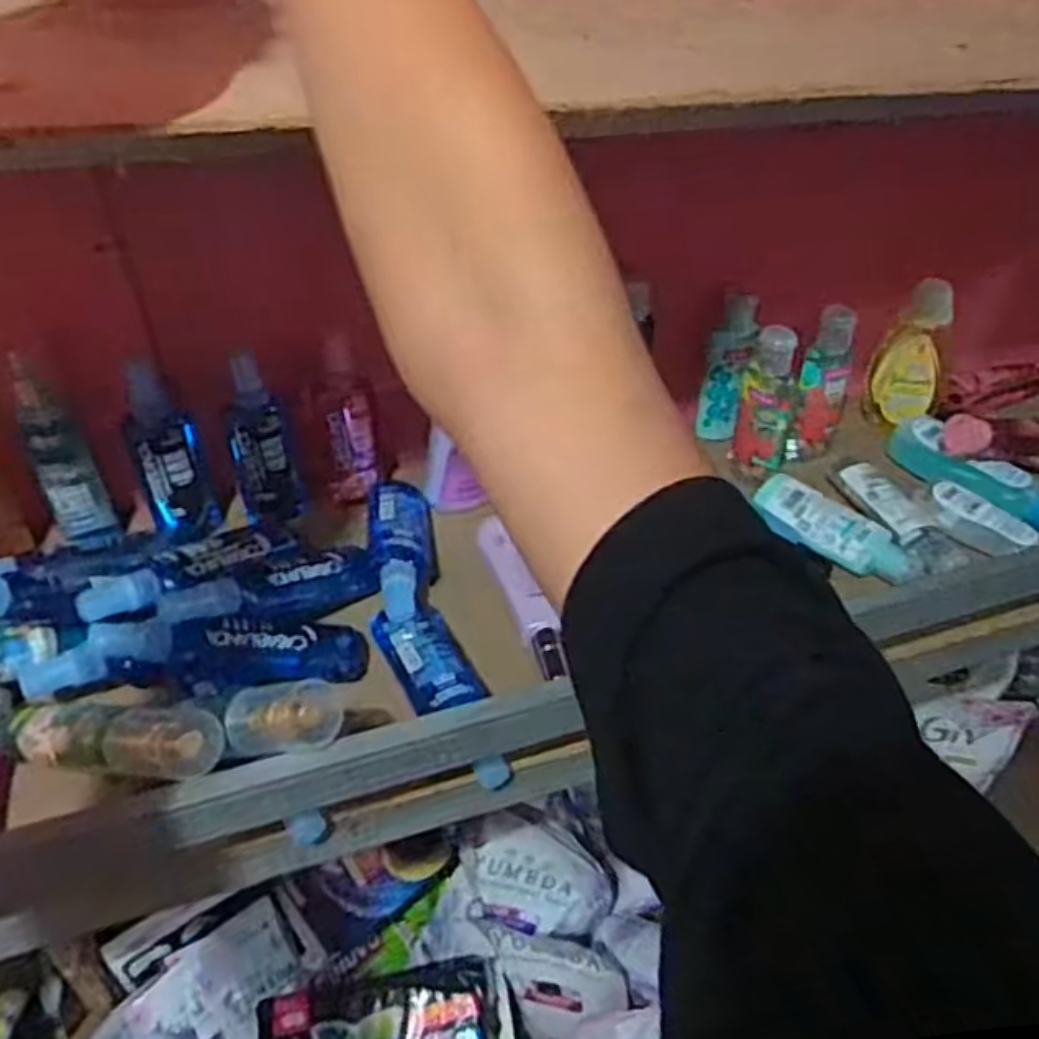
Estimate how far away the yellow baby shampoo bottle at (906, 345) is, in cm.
80.0
